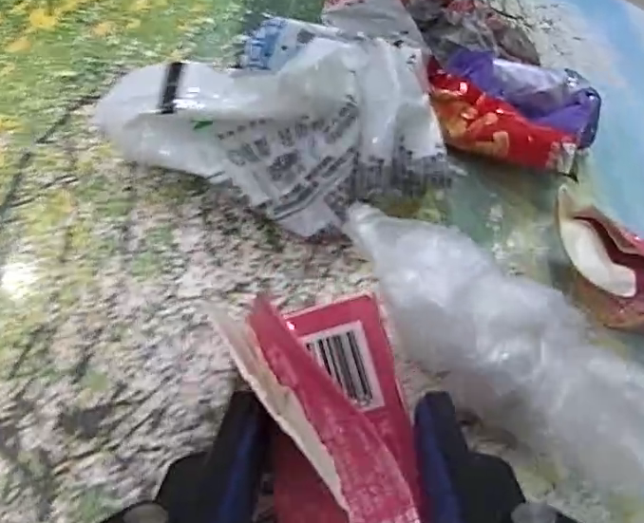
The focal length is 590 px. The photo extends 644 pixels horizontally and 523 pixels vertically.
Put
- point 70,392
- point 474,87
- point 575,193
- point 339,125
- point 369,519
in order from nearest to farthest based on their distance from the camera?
point 369,519, point 70,392, point 339,125, point 474,87, point 575,193

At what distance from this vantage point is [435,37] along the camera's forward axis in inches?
8.79

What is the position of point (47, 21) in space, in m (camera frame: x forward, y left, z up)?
(0.195, 0.107, 0.093)

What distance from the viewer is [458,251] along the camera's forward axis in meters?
0.133

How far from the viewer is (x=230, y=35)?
0.215 meters

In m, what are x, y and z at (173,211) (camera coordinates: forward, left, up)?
(0.161, 0.042, 0.014)

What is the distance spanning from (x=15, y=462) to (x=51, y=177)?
0.083 metres

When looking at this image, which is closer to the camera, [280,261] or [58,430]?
[58,430]

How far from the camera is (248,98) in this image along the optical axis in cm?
14.8

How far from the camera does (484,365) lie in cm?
12.9

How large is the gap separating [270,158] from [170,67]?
0.039 meters

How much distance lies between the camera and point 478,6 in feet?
0.768

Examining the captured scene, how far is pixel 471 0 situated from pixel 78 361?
215 millimetres

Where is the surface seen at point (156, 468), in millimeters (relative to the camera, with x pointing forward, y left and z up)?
(120, 37, -46)

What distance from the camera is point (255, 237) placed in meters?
0.163

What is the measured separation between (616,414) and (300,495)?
76mm

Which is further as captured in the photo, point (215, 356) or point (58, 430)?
point (215, 356)

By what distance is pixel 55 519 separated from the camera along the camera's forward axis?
107 millimetres

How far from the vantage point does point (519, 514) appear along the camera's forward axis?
76 millimetres

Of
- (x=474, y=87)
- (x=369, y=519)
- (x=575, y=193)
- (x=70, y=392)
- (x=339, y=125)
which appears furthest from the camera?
(x=575, y=193)

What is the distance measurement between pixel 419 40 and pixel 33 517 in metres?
0.196

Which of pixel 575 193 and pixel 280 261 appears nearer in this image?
pixel 280 261

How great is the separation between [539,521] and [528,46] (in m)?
0.220
